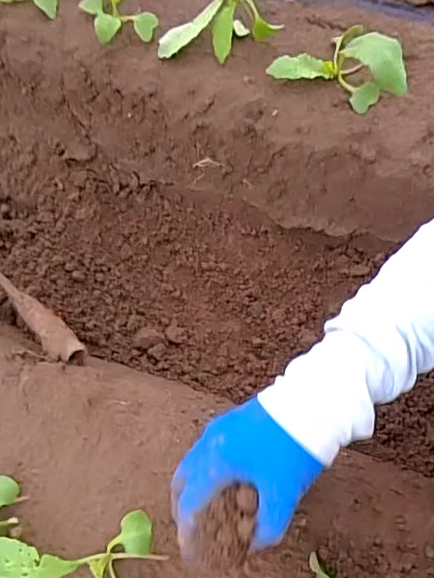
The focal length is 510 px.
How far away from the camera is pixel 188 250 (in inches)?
24.47

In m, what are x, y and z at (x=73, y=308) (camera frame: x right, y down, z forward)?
(-0.162, 0.024, 0.571)

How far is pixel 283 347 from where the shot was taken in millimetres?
579

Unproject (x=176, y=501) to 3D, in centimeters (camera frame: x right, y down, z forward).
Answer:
(-2.8, 14.8, 33.6)

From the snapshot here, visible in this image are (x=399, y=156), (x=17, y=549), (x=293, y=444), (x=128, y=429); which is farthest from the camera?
(x=399, y=156)

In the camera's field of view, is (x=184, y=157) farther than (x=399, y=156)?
Yes

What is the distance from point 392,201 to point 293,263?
5.07 inches

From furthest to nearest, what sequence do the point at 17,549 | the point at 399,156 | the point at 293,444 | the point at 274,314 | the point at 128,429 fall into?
the point at 274,314 → the point at 399,156 → the point at 128,429 → the point at 17,549 → the point at 293,444

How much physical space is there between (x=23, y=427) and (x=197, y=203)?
32.9cm

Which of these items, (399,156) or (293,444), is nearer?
(293,444)

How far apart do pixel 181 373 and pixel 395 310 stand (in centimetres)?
27.8

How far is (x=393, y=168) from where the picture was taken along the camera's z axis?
1.754 feet

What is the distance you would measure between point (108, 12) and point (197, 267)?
29.3 cm

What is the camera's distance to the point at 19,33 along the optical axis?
0.584m

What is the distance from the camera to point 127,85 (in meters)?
0.568

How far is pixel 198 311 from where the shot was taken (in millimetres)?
604

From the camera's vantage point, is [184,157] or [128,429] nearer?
[128,429]

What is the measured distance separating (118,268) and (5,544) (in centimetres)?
34.6

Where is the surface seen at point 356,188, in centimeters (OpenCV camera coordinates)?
(15.0, -10.5, 55.6)

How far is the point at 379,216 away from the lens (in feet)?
1.849

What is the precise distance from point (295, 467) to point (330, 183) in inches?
13.65

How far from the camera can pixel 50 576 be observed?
344mm

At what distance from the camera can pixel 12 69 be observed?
1.950 feet
